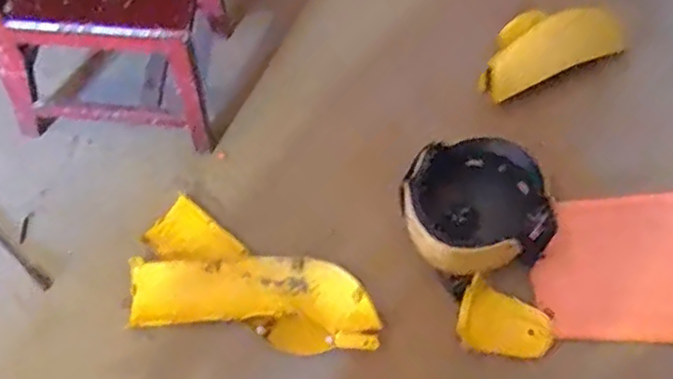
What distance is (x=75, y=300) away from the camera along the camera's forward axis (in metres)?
1.046

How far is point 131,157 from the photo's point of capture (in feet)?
3.627

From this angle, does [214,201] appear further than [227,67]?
No

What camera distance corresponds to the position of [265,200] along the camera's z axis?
1116 mm

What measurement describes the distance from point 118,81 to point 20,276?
0.363m

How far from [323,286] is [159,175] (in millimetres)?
335

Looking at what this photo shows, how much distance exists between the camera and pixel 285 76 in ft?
4.211

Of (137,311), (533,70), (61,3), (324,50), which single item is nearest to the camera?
(61,3)

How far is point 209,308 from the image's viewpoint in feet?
3.383

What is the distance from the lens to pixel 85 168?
1.109 metres

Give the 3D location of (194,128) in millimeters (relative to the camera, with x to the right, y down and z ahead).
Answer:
(-235, -101, 1089)

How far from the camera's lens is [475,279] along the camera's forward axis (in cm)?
100.0

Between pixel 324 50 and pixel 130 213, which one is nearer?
pixel 130 213

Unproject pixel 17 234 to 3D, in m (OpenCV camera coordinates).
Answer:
(-0.528, 0.075, 1.091)

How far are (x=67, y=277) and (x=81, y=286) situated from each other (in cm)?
2.9

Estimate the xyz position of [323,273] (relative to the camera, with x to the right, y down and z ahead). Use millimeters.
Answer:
(-20, 130, 1031)

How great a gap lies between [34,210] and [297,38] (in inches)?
23.91

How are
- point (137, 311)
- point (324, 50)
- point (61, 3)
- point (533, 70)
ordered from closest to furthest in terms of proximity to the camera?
point (61, 3) → point (137, 311) → point (533, 70) → point (324, 50)

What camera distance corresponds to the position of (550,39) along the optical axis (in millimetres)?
1180

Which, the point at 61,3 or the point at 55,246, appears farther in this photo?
the point at 55,246

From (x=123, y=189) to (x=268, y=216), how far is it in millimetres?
246

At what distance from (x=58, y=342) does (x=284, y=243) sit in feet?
1.275

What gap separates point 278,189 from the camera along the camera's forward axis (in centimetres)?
112.1
